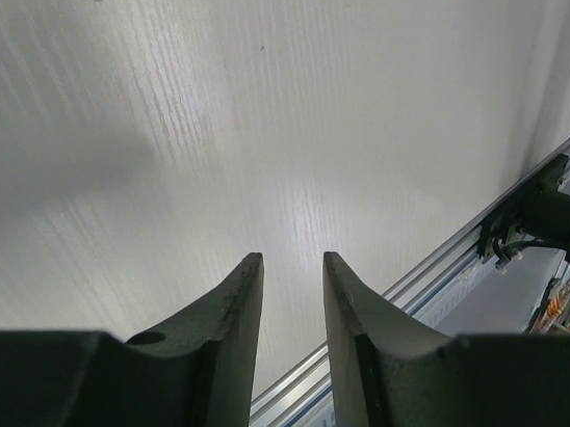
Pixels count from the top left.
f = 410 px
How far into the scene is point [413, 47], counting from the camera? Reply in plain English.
The camera is separated from point [413, 47] by 0.243 meters.
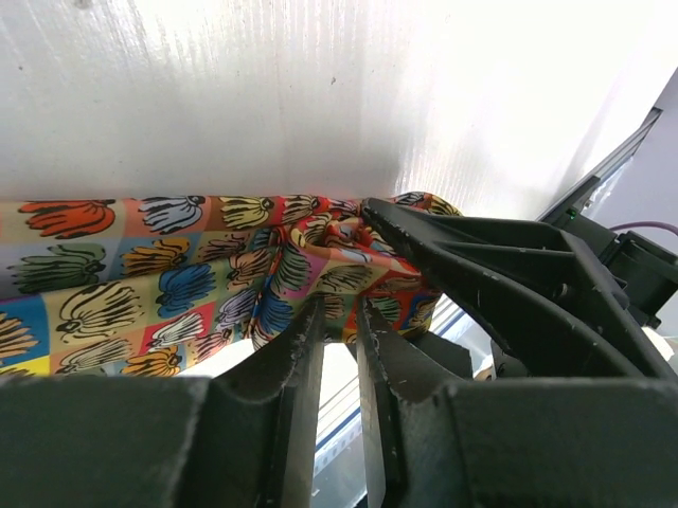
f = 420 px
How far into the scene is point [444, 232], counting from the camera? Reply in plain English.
The camera is separated from point [444, 232] by 0.148 meters.
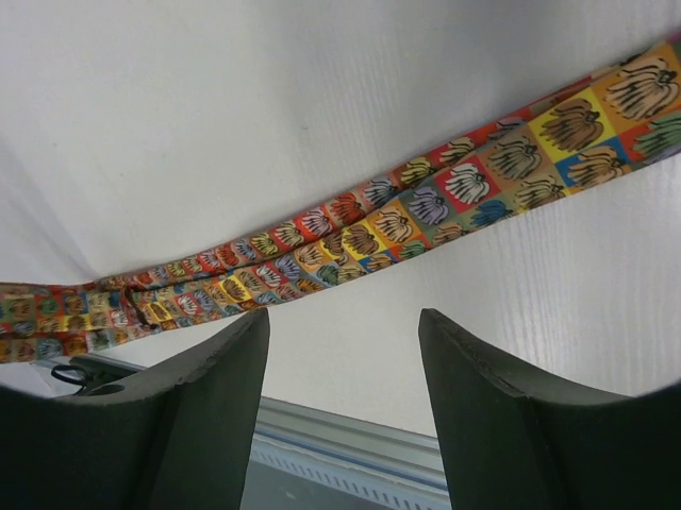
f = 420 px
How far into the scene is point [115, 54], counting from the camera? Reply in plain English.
The camera is separated from point [115, 54] by 0.256 meters.
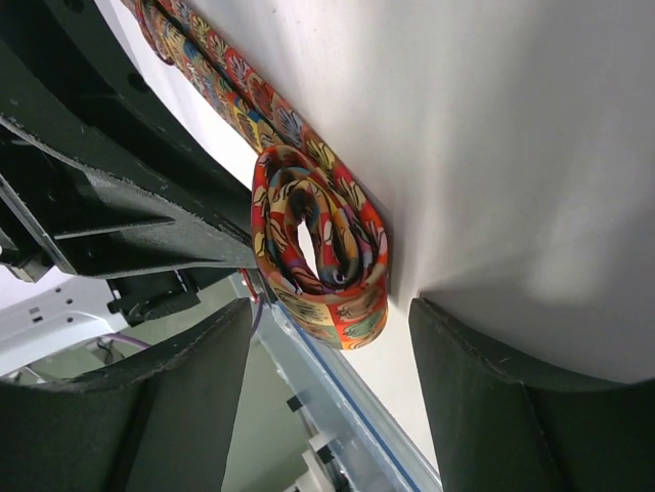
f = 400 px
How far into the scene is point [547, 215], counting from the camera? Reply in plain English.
The camera is separated from point [547, 215] by 0.087 meters.
